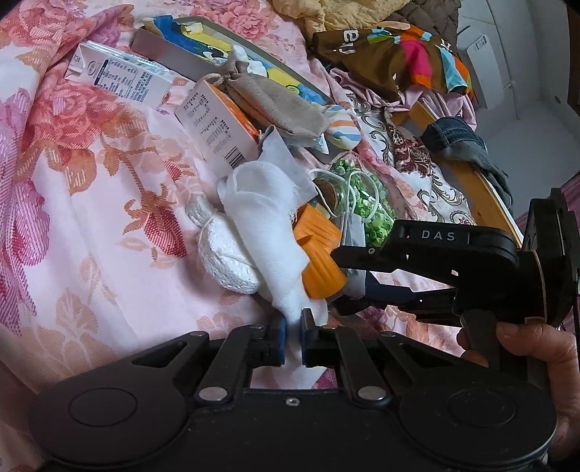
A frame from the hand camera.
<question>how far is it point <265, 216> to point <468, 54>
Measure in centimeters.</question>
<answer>195.7 cm</answer>
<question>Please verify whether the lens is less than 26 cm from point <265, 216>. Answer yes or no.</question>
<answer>yes</answer>
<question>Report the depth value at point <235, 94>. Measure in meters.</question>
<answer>0.247 m or so.</answer>
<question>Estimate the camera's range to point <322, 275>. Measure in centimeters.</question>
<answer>I'd estimate 17.4 cm.</answer>
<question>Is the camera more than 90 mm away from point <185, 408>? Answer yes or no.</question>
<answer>no</answer>
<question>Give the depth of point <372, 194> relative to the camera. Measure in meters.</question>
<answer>About 0.340 m.</answer>
